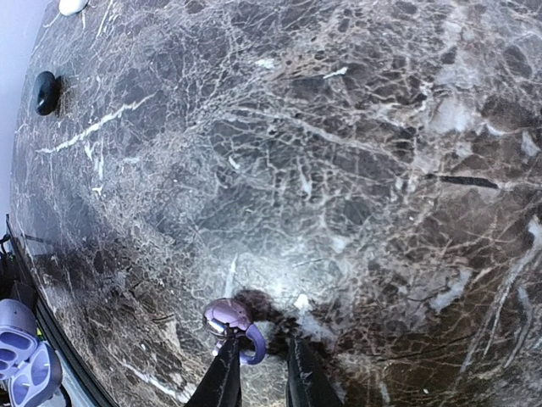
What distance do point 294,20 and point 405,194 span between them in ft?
0.24

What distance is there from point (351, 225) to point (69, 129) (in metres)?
0.25

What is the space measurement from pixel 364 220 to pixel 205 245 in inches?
2.60

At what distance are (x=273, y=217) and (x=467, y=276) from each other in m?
0.07

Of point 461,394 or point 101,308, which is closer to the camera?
point 461,394

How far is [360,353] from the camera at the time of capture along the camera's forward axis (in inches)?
3.26

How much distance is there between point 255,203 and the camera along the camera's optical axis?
0.10 m

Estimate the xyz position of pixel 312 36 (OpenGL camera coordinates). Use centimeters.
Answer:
(1.7, 6.0, -9.1)

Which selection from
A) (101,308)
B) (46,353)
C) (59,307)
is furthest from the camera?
(59,307)

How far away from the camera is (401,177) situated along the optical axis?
0.08 meters

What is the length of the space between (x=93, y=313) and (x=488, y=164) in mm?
252

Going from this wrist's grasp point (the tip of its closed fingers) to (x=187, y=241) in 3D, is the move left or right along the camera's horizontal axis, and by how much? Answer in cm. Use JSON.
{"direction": "left", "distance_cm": 3.4}

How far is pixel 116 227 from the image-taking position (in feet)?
0.53

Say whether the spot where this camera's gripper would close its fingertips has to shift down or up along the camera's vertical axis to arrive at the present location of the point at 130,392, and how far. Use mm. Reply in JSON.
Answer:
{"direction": "down", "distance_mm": 87}

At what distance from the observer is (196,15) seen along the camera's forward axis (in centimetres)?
12.3

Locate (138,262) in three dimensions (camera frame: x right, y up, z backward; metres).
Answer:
(-0.069, -0.032, -0.148)

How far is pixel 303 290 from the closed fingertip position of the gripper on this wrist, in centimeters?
2.7

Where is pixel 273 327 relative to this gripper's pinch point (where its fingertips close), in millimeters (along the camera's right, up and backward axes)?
(3, 6, -7)

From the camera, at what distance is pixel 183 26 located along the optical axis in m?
0.13

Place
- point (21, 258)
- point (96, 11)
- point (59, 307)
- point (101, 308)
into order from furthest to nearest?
point (21, 258)
point (59, 307)
point (96, 11)
point (101, 308)

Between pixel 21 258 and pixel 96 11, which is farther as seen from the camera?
pixel 21 258

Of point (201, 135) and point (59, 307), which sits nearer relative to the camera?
point (201, 135)

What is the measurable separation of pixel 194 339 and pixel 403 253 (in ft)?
0.33

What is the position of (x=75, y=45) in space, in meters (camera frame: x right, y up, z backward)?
(-0.194, 0.164, -0.226)

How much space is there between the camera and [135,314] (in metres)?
0.15

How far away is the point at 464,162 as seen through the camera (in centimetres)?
6.6

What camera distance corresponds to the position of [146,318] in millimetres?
146
